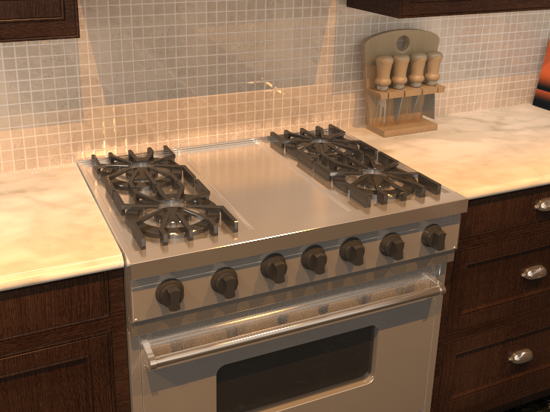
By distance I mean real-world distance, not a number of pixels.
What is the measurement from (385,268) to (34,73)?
1.11 m

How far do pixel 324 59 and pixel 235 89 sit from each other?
0.33 meters

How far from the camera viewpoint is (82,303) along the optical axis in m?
1.47

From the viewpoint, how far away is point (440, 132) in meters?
2.31

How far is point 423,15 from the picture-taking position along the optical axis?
1.94m

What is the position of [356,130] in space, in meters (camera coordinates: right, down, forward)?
(0.29, -0.27, 2.31)

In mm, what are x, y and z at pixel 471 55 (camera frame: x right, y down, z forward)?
(741, -568, 2464)

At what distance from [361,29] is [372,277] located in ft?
2.97

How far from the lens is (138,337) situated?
5.08 ft

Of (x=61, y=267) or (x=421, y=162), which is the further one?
(x=421, y=162)

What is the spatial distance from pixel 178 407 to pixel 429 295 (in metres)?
0.72

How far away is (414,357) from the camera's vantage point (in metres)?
1.99

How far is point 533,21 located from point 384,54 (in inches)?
28.8

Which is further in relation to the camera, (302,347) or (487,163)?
(487,163)

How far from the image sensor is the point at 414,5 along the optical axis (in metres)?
1.91

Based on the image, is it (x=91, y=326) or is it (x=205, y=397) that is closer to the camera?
(x=91, y=326)

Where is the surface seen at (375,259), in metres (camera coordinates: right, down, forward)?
(0.26, 0.14, 1.73)

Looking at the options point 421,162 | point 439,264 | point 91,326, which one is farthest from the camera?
point 421,162

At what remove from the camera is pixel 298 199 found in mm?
1751

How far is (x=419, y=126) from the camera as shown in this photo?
230 cm

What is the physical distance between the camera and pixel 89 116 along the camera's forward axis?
6.30 ft

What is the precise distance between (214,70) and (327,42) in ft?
1.35

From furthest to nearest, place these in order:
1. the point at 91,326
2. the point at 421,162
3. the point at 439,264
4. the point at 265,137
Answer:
the point at 265,137, the point at 421,162, the point at 439,264, the point at 91,326
